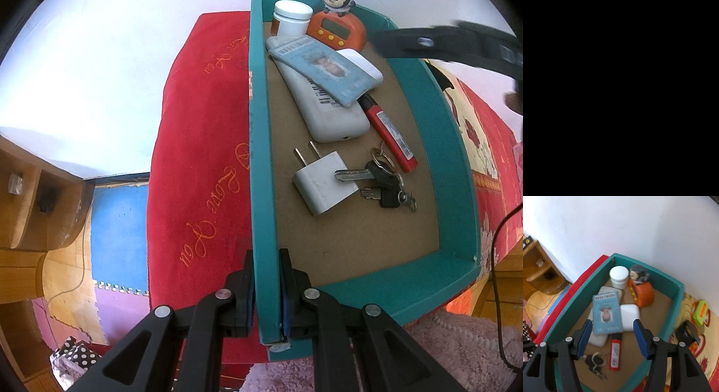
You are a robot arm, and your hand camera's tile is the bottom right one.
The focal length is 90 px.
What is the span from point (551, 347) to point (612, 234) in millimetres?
260

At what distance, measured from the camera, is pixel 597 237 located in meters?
0.240

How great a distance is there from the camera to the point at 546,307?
1.091 m

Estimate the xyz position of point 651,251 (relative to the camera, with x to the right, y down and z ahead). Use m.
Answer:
(0.075, -0.100, 0.196)

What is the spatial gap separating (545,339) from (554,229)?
0.469 meters

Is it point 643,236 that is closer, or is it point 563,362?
point 563,362

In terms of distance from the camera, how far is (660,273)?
0.188 meters

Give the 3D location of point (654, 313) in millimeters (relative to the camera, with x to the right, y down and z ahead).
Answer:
(81, 44, 207)

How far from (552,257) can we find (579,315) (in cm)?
74.9

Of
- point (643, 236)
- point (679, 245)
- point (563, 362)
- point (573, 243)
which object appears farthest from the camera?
point (573, 243)

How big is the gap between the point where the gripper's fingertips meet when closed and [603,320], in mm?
57

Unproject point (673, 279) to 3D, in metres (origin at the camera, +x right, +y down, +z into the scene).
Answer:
(0.117, -0.033, 0.180)

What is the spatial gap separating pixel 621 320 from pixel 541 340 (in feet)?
0.792

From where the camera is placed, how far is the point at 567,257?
46.2cm

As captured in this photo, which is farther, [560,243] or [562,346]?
[560,243]

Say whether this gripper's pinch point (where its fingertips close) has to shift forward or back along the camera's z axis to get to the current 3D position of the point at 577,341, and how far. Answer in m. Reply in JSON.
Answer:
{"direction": "back", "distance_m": 0.061}

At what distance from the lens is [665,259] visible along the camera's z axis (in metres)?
0.190

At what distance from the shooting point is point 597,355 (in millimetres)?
159

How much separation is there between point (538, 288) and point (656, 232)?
1775 mm

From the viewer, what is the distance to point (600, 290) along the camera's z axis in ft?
0.729

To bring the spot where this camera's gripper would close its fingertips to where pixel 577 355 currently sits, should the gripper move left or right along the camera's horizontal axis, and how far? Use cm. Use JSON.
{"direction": "left", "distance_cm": 2.3}

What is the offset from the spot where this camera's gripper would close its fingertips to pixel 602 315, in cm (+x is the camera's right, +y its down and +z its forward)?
(-2.6, 0.3, 5.6)

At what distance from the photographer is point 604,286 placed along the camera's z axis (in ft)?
0.752

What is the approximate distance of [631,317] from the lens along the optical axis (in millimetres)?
189

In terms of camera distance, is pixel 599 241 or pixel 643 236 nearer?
pixel 643 236

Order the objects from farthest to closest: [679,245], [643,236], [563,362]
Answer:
[643,236], [679,245], [563,362]
